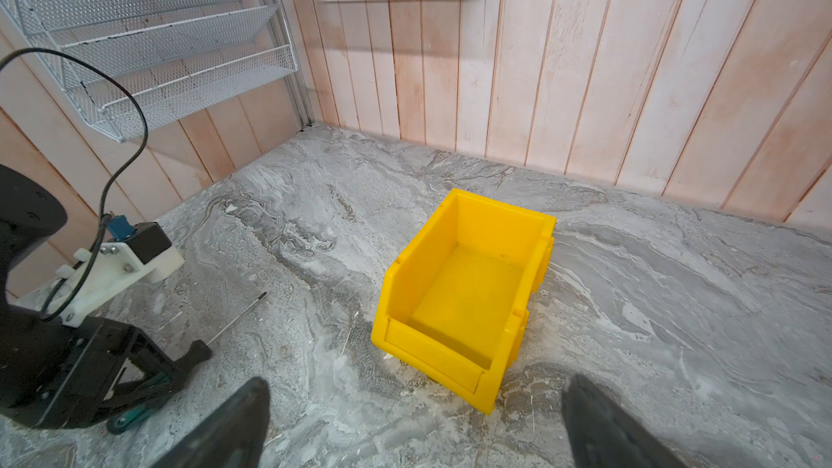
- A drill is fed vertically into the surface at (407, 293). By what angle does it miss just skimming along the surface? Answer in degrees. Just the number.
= 1
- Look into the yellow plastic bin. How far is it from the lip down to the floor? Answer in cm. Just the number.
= 8
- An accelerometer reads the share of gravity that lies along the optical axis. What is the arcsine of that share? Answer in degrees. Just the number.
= 43
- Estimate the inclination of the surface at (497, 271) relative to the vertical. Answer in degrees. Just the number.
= 88
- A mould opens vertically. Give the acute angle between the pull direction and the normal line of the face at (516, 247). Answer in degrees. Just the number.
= 89
